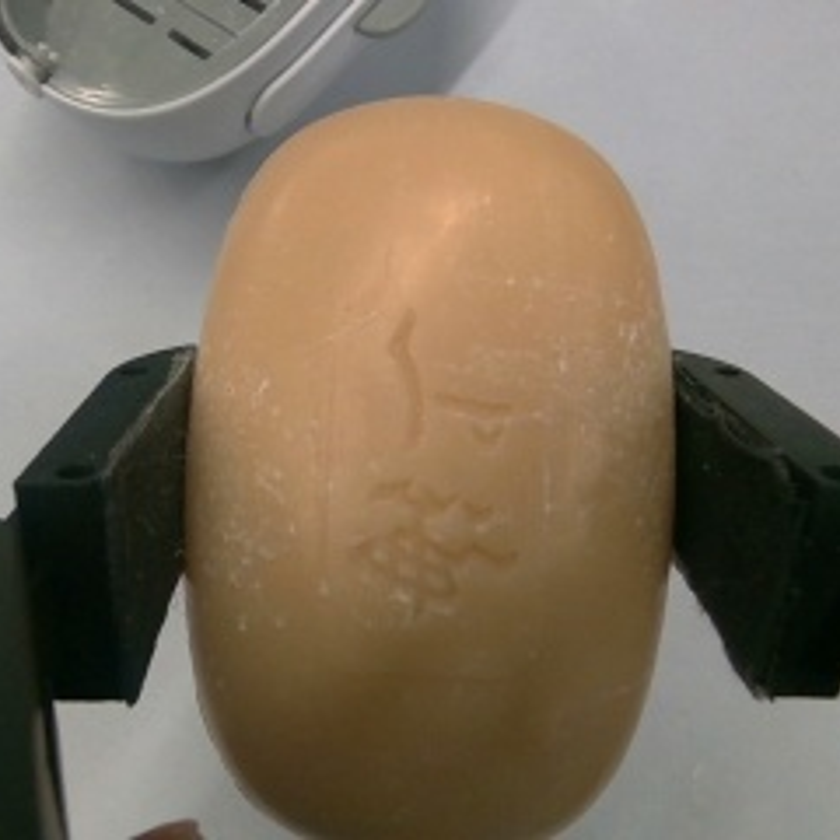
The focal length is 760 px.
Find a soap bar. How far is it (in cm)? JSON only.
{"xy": [428, 505], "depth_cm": 8.0}
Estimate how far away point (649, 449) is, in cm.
9.1
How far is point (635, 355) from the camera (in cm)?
8.9
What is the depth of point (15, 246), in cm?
20.9
